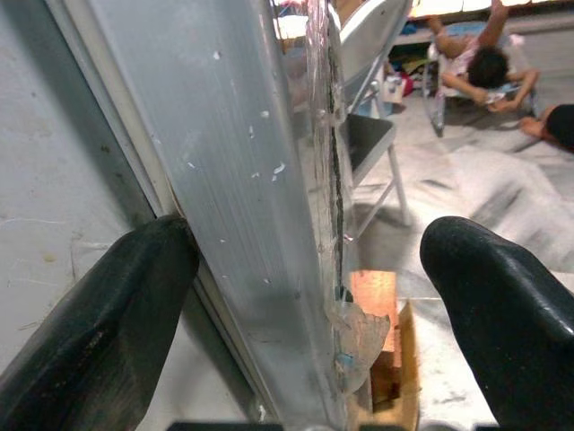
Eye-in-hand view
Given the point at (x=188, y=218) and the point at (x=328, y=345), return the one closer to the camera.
point at (x=188, y=218)
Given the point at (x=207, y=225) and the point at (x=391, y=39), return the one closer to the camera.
point at (x=207, y=225)
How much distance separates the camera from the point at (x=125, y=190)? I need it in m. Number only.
0.088
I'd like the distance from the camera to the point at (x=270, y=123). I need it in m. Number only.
0.068
